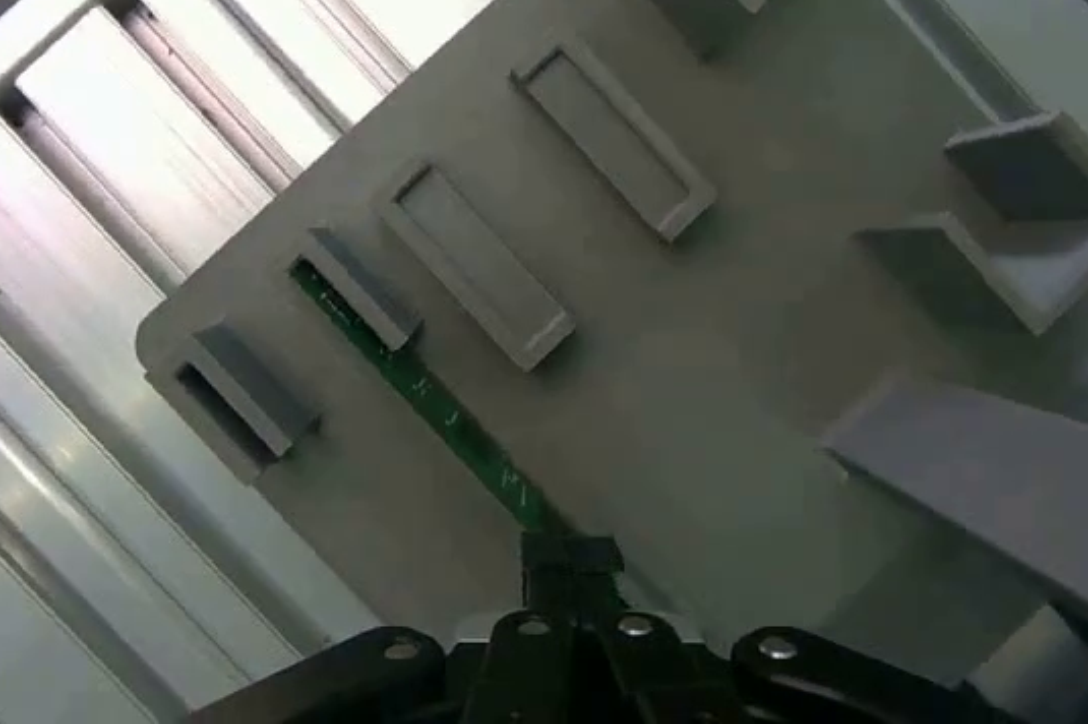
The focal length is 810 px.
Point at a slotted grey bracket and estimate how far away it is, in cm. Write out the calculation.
Location: (566, 82)
Opposite edges: (541, 54), (694, 217)
Size in the image = sqrt((694 - 541)^2 + (217 - 54)^2) = 224 px
True size ≈ 5.5 cm
Distance from the camera = focal length * true size / size in the image = 810 * 5.5 / 224 = 19.9 cm
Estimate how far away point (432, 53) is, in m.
0.213
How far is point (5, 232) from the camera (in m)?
0.212
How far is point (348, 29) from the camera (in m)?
0.215
